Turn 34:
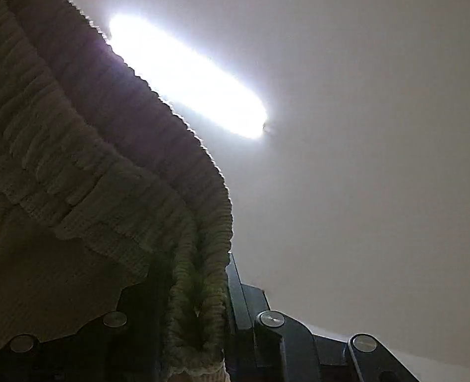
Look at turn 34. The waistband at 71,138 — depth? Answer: Roughly 0.096 m from the viewpoint.
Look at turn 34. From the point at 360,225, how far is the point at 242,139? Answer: Straight line: 0.379 m.
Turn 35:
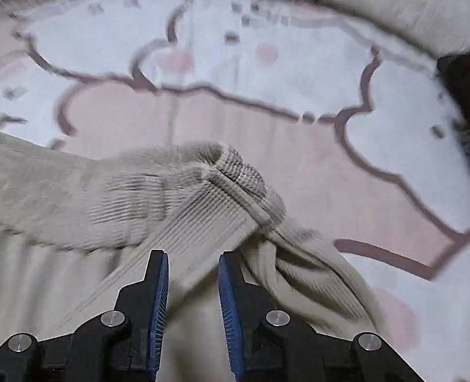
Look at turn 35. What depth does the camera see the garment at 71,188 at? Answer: 0.183 m.
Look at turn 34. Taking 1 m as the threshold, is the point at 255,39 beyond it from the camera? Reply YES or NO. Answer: NO
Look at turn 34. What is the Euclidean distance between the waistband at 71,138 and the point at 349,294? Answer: The distance is about 1.095 m.
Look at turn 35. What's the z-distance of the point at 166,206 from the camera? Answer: The point at 166,206 sits about 0.173 m away.
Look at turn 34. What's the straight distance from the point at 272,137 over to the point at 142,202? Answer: Around 0.635 m, point to point.
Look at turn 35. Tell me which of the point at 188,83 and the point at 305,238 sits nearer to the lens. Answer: I'd say the point at 305,238.
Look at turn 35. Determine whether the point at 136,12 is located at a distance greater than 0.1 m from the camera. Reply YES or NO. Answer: YES
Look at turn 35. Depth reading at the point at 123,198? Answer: About 0.179 m from the camera.
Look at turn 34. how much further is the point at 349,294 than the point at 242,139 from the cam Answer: Looks like 0.205 m.
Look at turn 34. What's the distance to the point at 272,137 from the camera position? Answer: Looks like 0.718 m.
